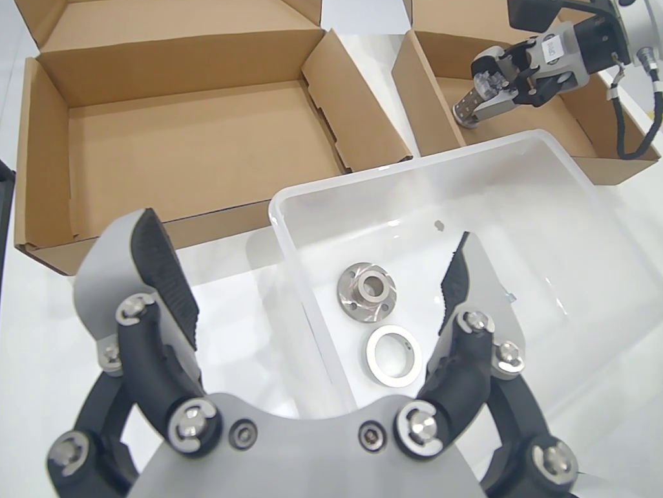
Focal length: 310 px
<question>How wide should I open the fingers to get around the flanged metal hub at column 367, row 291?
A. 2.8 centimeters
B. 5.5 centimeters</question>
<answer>B. 5.5 centimeters</answer>
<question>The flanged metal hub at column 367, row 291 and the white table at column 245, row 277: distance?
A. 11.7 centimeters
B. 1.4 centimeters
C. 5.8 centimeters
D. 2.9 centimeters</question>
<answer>A. 11.7 centimeters</answer>
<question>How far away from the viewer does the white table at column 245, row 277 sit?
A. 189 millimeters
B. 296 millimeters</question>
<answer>B. 296 millimeters</answer>
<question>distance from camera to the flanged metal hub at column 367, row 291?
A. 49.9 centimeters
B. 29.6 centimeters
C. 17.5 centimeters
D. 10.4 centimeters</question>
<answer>B. 29.6 centimeters</answer>
